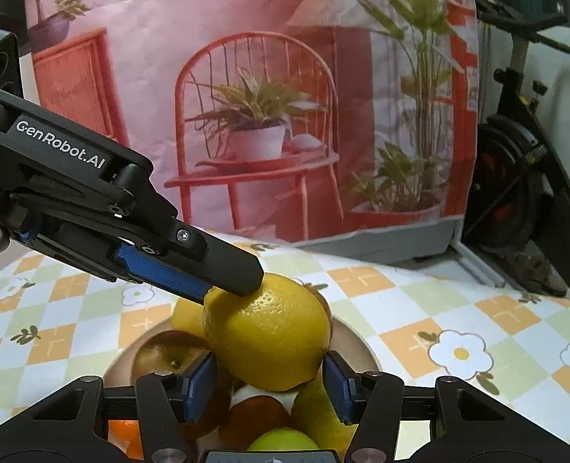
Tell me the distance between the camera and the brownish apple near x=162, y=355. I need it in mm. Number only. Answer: 172
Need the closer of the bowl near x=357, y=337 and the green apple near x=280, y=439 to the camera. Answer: green apple
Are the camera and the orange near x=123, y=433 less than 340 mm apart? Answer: Yes
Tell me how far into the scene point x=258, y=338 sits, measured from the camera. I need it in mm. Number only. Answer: 124
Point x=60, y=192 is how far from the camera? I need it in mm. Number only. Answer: 95
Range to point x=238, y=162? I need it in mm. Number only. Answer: 855
